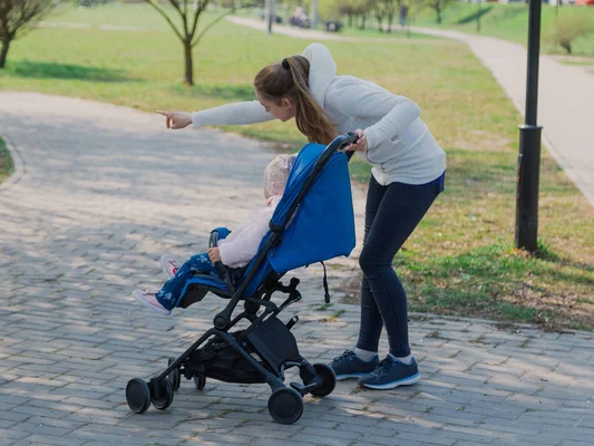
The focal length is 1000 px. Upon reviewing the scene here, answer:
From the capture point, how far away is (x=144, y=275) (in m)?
7.25

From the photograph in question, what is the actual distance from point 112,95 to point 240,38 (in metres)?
30.7

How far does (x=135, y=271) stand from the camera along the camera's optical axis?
24.2 ft

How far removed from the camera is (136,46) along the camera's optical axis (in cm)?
4033

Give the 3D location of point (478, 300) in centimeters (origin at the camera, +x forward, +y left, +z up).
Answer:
(653, -118, -50)

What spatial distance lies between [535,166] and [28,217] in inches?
177

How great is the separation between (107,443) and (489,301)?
123 inches

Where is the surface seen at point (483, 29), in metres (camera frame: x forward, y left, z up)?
(75.54, -14.00, 14.54)

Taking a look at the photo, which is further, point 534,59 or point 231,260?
point 534,59

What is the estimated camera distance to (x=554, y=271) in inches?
289

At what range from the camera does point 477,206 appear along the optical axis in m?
10.1

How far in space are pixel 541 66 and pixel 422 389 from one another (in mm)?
27044

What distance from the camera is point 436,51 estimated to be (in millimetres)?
41641

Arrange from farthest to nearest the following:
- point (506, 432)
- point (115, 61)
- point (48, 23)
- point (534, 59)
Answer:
point (48, 23), point (115, 61), point (534, 59), point (506, 432)

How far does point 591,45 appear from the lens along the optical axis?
46038mm

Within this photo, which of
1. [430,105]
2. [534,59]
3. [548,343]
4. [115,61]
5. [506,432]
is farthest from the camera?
[115,61]

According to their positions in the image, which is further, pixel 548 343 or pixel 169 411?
pixel 548 343

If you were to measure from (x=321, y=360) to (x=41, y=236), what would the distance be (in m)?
3.86

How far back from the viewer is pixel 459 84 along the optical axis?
83.5ft

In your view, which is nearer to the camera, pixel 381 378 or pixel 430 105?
pixel 381 378

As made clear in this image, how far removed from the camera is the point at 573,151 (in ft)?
46.0

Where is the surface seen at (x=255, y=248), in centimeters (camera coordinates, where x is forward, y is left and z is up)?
(435, 18, -11)

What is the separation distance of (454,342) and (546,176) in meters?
6.76
